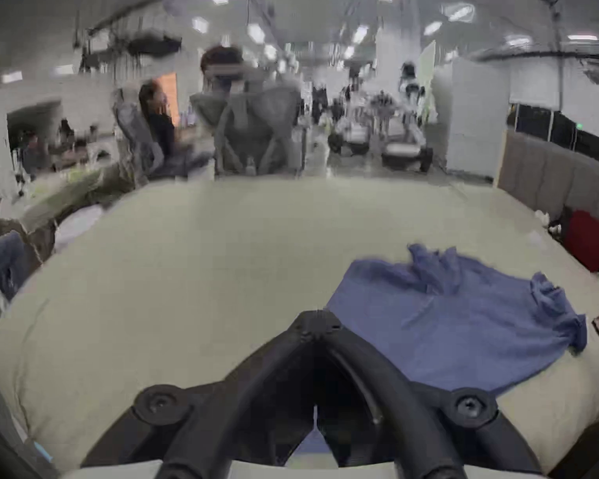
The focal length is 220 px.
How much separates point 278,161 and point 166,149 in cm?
90.7

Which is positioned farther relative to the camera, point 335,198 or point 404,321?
point 335,198

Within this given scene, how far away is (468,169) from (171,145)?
3.667 metres

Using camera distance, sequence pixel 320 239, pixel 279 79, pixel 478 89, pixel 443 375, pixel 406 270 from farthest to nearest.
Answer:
pixel 478 89 > pixel 279 79 > pixel 320 239 > pixel 406 270 > pixel 443 375

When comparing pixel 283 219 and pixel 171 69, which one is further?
pixel 171 69

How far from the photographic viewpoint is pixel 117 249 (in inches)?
21.36

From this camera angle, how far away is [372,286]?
0.418m

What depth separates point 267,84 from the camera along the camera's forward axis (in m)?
0.779

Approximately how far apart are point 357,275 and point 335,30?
7.974 meters

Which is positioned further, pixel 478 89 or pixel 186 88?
pixel 186 88

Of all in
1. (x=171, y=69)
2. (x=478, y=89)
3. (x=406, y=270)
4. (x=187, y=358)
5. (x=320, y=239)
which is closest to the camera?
(x=187, y=358)

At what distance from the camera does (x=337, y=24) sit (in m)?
4.717

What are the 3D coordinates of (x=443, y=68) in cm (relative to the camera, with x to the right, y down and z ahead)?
(210.7, -249.2, 216.6)

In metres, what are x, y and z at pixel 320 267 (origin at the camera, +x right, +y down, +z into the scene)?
(0.047, 0.061, 0.489)

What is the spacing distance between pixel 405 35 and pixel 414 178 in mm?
4548

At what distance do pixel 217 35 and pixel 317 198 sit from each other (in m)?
7.740

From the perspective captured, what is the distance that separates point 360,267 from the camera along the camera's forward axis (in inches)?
18.25

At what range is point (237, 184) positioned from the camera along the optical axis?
3.149 ft

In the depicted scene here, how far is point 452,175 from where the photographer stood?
8.580 feet

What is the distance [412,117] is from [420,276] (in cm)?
291.9

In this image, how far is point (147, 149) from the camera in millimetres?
1263

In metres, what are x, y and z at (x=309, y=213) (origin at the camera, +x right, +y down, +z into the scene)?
(0.033, -0.084, 0.707)

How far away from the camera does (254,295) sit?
42.1 cm
